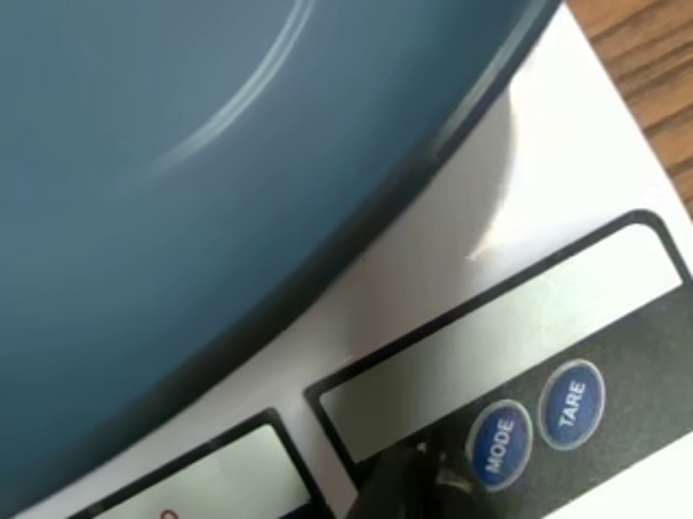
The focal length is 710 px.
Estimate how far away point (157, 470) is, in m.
0.119
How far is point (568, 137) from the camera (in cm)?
12.4
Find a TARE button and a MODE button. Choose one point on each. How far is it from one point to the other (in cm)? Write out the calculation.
TARE button: pixel (574, 404), depth ≈ 12.3 cm
MODE button: pixel (496, 444), depth ≈ 12.2 cm
Offset in the image plane ≈ 1.5 cm
Depth offset = 12.3 - 12.2 = 0.1 cm
Total distance = sqrt(offset in the image plane^2 + depth offset^2) = sqrt(1.5^2 + 0.1^2) = 1.5 cm
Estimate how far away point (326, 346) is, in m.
0.121
